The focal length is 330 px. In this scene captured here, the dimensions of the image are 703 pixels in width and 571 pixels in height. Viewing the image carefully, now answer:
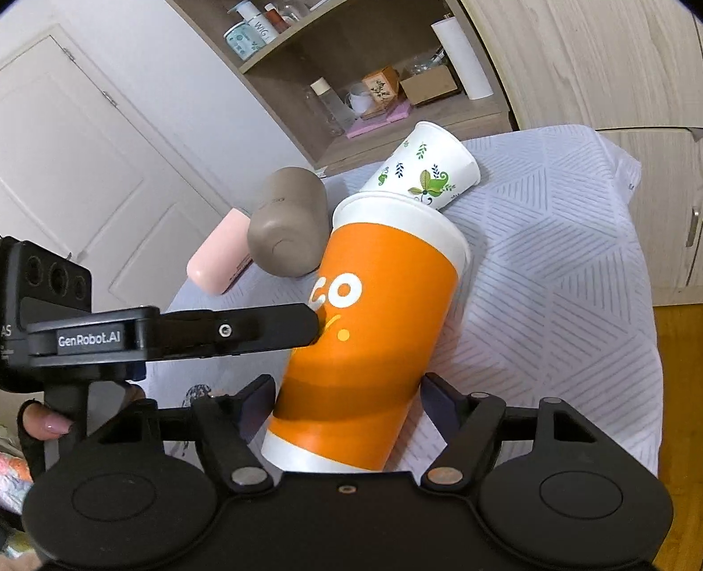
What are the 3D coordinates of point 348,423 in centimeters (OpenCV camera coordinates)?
(-0.1, 5.1, 11.7)

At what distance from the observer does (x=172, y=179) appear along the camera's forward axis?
1.316 m

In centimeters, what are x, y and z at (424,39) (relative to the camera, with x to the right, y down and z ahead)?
(18.4, -62.8, 65.8)

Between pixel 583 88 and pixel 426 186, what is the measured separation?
403 mm

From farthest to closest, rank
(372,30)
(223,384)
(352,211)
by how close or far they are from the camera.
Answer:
(372,30) > (223,384) > (352,211)

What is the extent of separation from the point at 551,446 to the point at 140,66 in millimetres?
1629

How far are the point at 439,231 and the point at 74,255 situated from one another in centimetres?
137.6

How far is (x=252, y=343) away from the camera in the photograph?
121mm

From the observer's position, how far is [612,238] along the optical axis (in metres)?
0.158

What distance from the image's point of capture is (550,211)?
199 mm

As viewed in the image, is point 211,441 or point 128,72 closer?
point 211,441

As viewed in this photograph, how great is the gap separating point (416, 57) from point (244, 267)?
0.723 m

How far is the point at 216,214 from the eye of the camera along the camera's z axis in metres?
1.506

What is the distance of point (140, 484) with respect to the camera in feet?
0.147

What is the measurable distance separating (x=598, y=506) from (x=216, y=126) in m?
1.503

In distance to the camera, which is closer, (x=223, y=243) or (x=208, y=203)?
(x=223, y=243)

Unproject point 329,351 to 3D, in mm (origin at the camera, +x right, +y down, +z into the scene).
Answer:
(-8, 25, 125)

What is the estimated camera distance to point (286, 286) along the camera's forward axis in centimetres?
32.1

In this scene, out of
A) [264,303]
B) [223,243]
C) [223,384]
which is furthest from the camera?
[223,243]

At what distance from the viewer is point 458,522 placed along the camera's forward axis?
0.140ft

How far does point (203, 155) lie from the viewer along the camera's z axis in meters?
1.361

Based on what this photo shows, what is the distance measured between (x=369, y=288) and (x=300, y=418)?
0.057 metres

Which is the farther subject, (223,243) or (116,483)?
(223,243)
